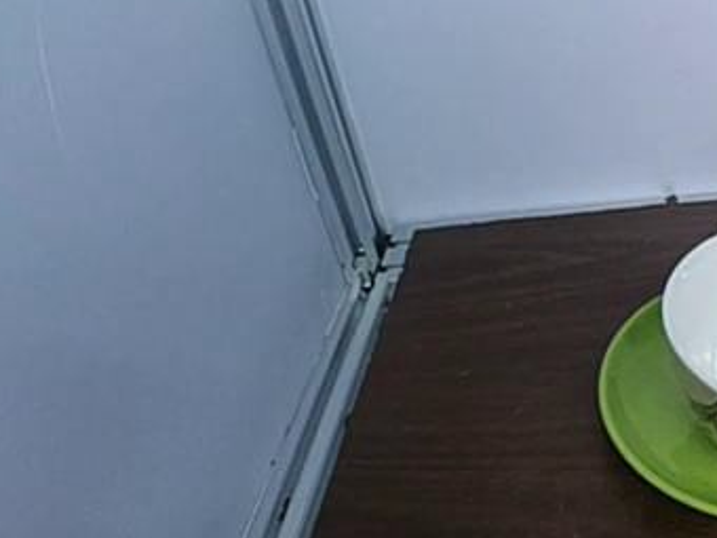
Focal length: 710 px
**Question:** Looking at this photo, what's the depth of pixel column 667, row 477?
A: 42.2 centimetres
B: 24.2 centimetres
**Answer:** B

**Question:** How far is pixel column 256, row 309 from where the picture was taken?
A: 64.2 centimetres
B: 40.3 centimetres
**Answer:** B

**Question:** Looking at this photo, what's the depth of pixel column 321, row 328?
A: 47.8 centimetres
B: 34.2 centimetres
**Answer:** A

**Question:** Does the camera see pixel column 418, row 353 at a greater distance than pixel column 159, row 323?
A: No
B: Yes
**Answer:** B

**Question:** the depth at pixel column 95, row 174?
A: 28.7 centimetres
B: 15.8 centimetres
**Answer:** A

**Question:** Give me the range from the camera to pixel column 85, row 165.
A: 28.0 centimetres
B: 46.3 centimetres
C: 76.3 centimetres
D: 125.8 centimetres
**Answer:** A

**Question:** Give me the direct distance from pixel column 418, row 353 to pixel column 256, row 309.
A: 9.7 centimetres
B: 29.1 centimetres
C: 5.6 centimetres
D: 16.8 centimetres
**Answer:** A

